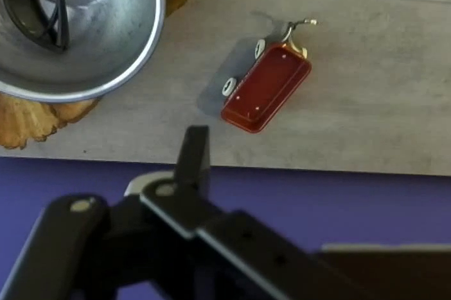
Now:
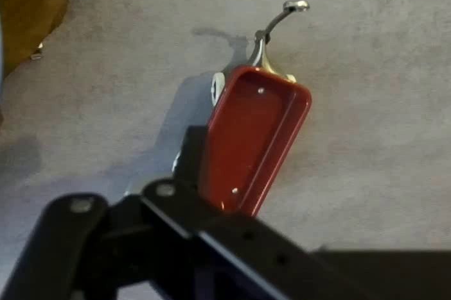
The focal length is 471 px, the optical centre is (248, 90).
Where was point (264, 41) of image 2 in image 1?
[292, 28]
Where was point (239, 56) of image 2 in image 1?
[277, 31]
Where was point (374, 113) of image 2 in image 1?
[354, 80]
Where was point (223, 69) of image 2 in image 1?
[265, 37]
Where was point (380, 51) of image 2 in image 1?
[365, 44]
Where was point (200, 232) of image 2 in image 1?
on the gripper
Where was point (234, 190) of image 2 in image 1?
[257, 108]
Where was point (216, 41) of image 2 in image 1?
[265, 20]
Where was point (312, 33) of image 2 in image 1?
[324, 25]
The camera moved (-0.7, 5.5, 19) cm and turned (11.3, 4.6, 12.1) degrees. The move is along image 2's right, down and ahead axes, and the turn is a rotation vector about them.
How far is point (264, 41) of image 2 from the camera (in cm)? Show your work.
In image 1: (292, 28)
Lens distortion: small
Corrected for the turn = (292, 28) rotated by (-11.3, -4.6, -12.1) degrees = (250, 117)
Parallax in y = 117 − 41 = 76 px
Pixels from centre = 117 − 90 = 27 px
Depth = (focal length × move down − pixels from centre × move ahead) ÷ parallax = (471 × 5.5 − 27 × 19) ÷ 76 = (2590.5 − 513) ÷ 76 = 2077.5 ÷ 76 = 27.3 cm
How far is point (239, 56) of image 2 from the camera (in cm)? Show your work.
In image 1: (277, 31)
Lens distortion: small
Corrected for the turn = (277, 31) rotated by (-11.3, -4.6, -12.1) degrees = (236, 123)
Parallax in y = 123 − 56 = 67 px
Pixels from centre = 123 − 90 = 33 px
Depth = (focal length × move down − pixels from centre × move ahead) ÷ parallax = (471 × 5.5 − 33 × 19) ÷ 67 = (2590.5 − 627) ÷ 67 = 1963.5 ÷ 67 = 29.3 cm
